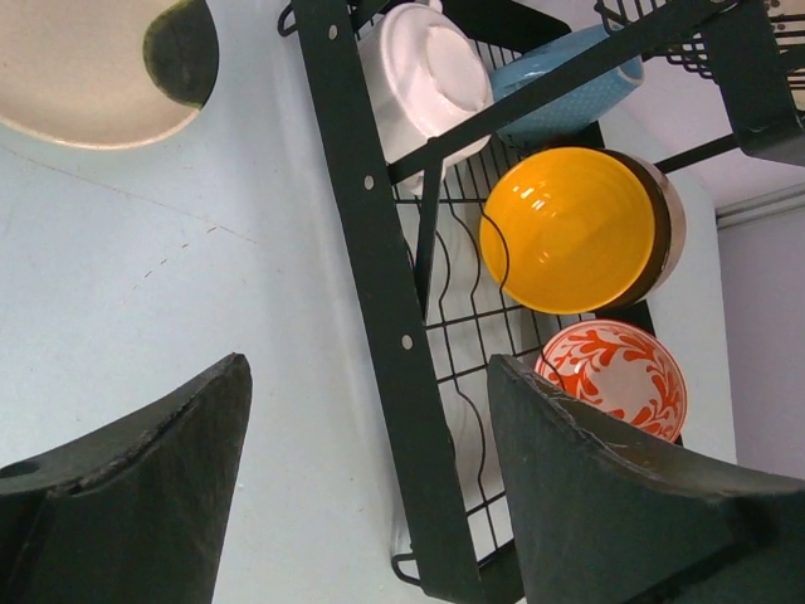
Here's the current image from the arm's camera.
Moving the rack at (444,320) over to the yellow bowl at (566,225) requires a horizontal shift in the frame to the right.
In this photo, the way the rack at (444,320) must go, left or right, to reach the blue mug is right.
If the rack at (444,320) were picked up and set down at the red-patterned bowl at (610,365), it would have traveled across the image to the right.
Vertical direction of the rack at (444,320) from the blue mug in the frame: down
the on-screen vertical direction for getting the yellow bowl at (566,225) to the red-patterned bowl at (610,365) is down
